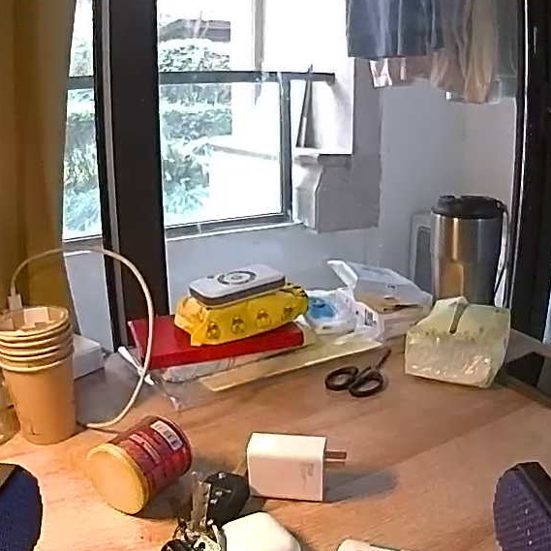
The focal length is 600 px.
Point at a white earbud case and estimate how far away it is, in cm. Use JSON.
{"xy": [262, 543], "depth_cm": 35.9}
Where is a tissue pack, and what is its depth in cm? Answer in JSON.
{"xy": [456, 343], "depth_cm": 57.5}
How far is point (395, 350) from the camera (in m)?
0.67
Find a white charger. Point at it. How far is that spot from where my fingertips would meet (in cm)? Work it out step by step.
Where the fingertips would meet: pixel (271, 461), depth ≈ 12.9 cm
White charger: pixel (291, 466), depth ≈ 41.9 cm
Ahead = object depth - fingertip depth = 41.9 - 12.9 = 29.0 cm
Right of the fingertips ≈ 1.8 cm
Down from the fingertips ≈ 8.6 cm
Total distance = √(ahead² + right² + down²) = √(29.0² + 1.8² + 8.6²) = 30.3 cm
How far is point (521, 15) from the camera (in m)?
1.02
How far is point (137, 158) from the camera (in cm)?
73.7
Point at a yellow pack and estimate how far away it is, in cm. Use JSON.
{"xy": [238, 323], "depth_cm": 63.0}
